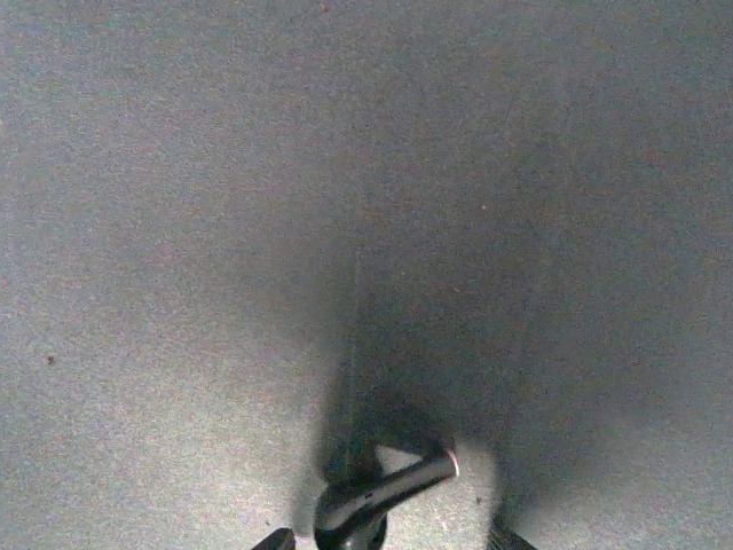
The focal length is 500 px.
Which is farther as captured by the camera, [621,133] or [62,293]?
[62,293]

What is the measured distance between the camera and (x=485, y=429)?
10.5cm

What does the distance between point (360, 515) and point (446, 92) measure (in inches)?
3.51

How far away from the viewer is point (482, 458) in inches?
4.18

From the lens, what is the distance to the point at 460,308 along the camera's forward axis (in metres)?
0.101

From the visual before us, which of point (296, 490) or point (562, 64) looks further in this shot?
point (296, 490)

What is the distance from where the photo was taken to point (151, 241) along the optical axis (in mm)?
106

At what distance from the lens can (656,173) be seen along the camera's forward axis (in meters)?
0.091

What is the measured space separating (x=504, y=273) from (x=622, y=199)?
0.085 ft

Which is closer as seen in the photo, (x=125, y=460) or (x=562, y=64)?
(x=562, y=64)

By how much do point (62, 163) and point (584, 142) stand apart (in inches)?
4.17

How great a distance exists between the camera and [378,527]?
110 mm

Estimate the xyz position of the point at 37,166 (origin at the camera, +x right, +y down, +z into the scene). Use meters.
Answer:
(-0.070, -0.023, 0.106)

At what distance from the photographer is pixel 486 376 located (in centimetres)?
10.3

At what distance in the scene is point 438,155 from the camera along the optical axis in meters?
0.095

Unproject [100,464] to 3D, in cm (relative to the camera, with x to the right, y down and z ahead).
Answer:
(-6.4, 4.5, 11.9)

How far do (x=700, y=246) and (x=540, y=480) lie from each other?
0.058 metres

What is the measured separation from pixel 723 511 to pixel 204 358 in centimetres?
11.6

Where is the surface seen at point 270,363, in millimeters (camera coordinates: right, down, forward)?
(-21, 19, 108)

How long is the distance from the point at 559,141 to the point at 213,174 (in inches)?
2.69

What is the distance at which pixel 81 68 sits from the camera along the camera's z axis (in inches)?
3.98
